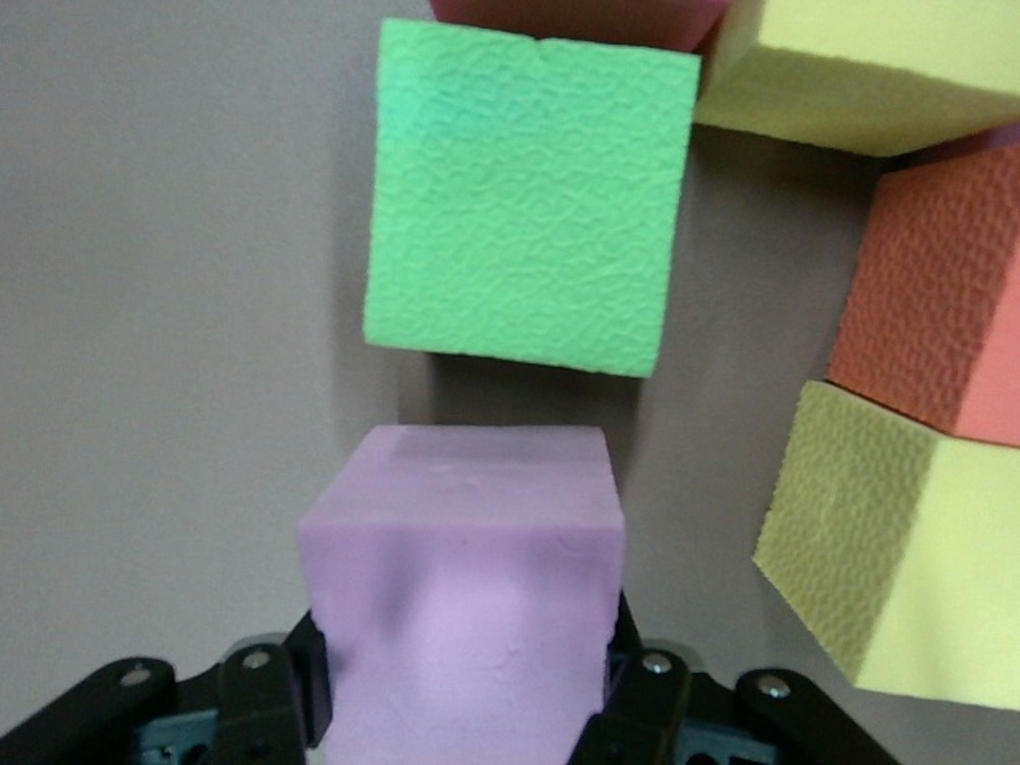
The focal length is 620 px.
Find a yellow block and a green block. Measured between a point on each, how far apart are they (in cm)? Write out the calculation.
Yellow block: pixel (890, 541), depth ≈ 13.9 cm
Green block: pixel (529, 158), depth ≈ 11.9 cm
Gap in the image plane ≈ 11.4 cm
Depth gap = 13.9 - 11.9 = 2.0 cm
Distance = sqrt(gap in the image plane^2 + depth gap^2) = sqrt(11.4^2 + 2.0^2) = 11.6 cm
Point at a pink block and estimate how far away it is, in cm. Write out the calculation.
Position in the image: (462, 549)
Opposite edges: (311, 595), (617, 595)
Apparent span = 617 - 311 = 306 px
Actual span ≈ 5.9 cm
Distance from the camera = focal length * actual span / apparent span = 620 * 5.9 / 306 = 12.0 cm
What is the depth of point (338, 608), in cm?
12.0
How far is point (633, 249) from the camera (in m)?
0.12
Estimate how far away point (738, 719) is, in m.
0.10
